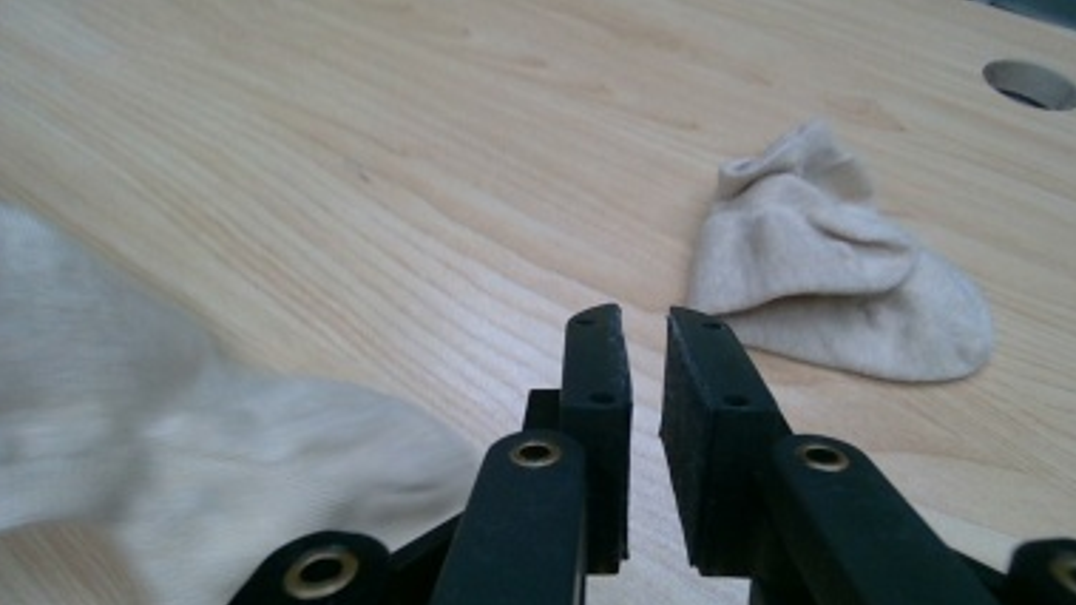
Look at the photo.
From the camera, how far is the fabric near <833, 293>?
I'd estimate 19.1 cm.
